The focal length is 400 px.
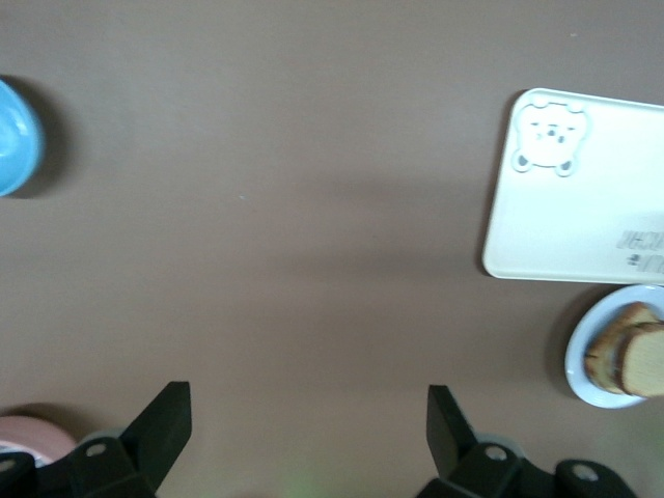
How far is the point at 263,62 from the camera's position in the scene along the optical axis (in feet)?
1.57

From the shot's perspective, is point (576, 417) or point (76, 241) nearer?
point (76, 241)

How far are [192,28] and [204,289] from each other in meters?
0.32

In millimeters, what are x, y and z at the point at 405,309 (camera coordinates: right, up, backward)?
(103, -83, -595)

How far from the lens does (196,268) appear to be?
1.737ft

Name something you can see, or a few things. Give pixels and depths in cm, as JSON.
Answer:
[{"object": "blue bowl", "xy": [17, 136], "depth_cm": 44.3}, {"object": "tray", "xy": [581, 197], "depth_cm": 59.1}]

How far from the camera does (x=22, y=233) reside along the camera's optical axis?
484 millimetres

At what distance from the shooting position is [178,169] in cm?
49.4

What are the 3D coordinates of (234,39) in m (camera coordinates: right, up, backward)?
(-0.117, 0.250, -0.467)

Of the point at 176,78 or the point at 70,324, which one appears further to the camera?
the point at 70,324

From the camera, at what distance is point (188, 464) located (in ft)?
1.98

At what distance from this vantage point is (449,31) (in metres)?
0.50

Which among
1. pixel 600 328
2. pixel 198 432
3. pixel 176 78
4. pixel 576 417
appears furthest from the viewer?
pixel 576 417

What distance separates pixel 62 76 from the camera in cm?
44.8

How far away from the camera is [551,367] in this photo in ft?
2.20

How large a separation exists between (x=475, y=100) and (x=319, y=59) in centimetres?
21.3

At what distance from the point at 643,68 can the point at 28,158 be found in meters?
0.79

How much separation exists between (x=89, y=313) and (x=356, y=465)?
0.47 m
